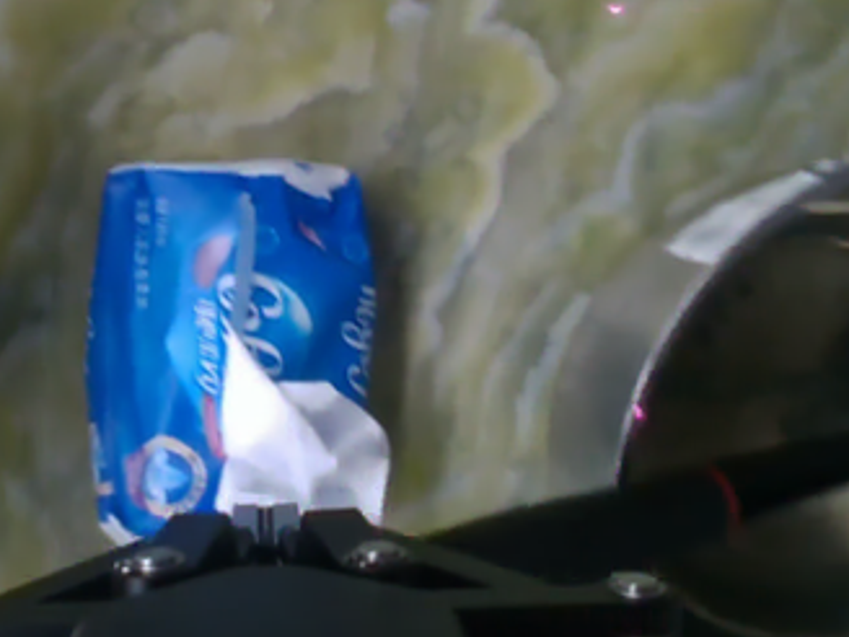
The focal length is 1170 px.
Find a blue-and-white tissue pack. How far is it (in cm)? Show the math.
Pixel: (236, 291)
Endpoints: (86, 355), (370, 334)
Apparent size = √((370 - 86)² + (355 - 334)²) = 285 px
Physical size ≈ 10.9 cm
Depth = focal length · physical size / apparent size = 1170 · 10.9 / 285 = 44.7 cm
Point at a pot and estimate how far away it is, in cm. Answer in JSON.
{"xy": [782, 332], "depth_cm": 47.8}
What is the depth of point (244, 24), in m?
0.47
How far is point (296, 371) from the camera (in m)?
0.43
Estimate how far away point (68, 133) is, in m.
0.46
